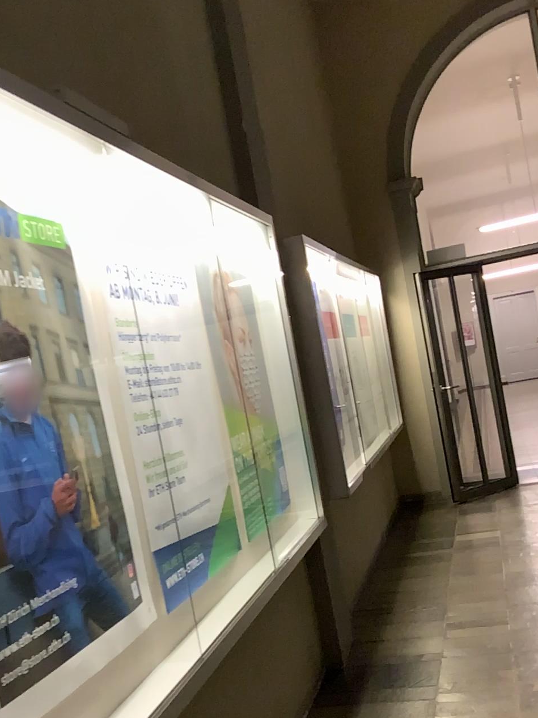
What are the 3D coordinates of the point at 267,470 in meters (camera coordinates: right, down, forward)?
(-0.01, 0.47, 3.82)

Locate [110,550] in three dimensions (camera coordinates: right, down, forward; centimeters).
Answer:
(-40, 48, 222)

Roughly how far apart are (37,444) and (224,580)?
1.22 m

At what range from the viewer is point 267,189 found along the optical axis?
469 cm

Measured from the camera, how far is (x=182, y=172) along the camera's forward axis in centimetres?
321

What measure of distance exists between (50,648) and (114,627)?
0.98 feet

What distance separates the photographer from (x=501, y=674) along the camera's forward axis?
3914 mm

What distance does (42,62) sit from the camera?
248 cm

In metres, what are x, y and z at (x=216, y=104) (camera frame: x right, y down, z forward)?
(-0.25, -1.19, 4.30)

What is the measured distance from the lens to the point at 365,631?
480 cm

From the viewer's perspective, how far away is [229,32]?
4492 mm

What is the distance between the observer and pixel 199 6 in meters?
4.30

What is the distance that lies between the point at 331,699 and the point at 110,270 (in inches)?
94.1

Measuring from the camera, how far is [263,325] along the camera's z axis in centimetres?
403

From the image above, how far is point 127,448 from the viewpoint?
2426mm
